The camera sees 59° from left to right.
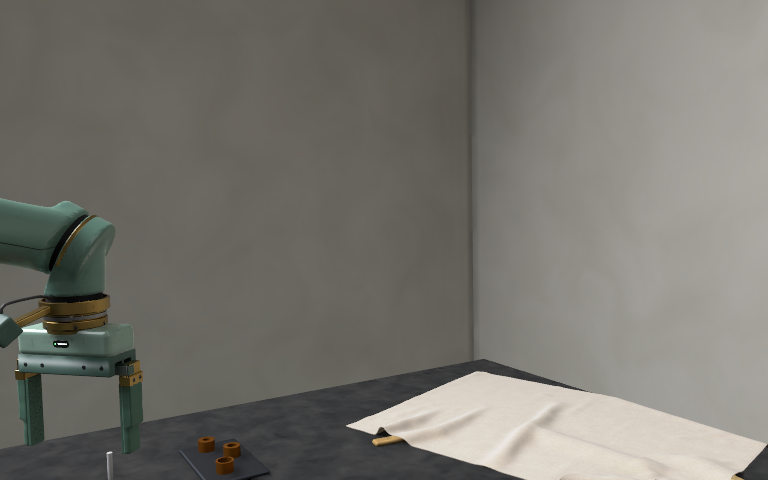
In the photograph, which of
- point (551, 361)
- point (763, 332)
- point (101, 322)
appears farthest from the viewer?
point (551, 361)

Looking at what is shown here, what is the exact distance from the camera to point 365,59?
3.03 meters

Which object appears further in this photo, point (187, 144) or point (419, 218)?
point (419, 218)

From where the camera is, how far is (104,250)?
729 mm

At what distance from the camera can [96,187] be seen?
2487mm

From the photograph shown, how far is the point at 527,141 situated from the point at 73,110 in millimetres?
1846

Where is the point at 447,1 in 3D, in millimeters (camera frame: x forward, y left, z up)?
(3247, -302, 1136)

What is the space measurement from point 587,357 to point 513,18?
4.995 ft

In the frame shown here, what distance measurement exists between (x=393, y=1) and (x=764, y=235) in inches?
72.29

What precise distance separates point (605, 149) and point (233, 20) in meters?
1.56

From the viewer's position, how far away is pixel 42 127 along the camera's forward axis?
2385 millimetres

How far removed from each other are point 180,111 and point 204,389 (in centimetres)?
110.2

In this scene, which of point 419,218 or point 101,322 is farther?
point 419,218

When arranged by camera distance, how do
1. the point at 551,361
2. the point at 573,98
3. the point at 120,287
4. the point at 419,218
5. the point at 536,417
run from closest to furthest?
the point at 536,417
the point at 120,287
the point at 573,98
the point at 551,361
the point at 419,218

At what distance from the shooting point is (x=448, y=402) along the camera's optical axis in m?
1.42

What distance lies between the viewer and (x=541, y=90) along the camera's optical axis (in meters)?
2.94

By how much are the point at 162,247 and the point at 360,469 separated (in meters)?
1.77

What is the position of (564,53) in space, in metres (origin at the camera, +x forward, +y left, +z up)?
(2.816, -0.746, 0.770)

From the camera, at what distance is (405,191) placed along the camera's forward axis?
3.18 meters

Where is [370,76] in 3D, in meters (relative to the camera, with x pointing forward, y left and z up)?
(3.052, 0.060, 0.732)

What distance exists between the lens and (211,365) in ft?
9.00

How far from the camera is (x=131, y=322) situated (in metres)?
2.58

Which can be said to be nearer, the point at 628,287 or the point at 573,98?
the point at 628,287
